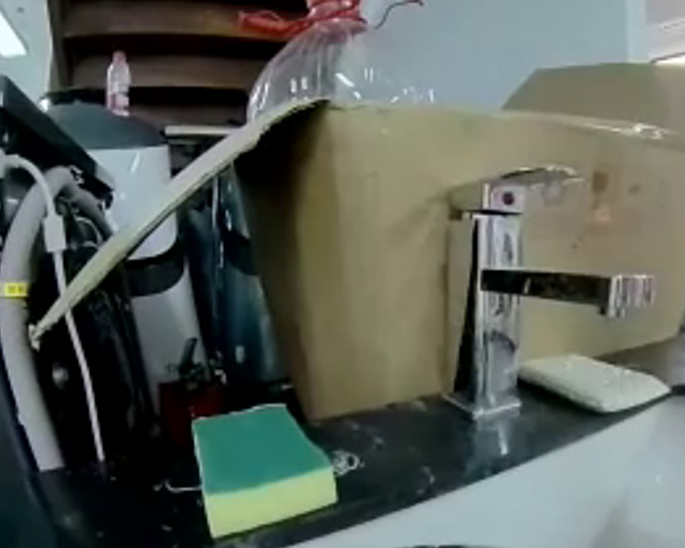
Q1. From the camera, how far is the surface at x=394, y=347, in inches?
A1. I'd estimate 12.3 inches.

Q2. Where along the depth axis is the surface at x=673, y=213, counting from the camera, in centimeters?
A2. 38.2 centimeters, roughly.

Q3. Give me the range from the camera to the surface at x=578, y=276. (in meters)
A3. I'd estimate 0.182 meters.

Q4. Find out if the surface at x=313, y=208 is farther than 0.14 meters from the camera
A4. Yes

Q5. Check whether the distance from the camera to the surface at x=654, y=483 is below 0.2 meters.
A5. No

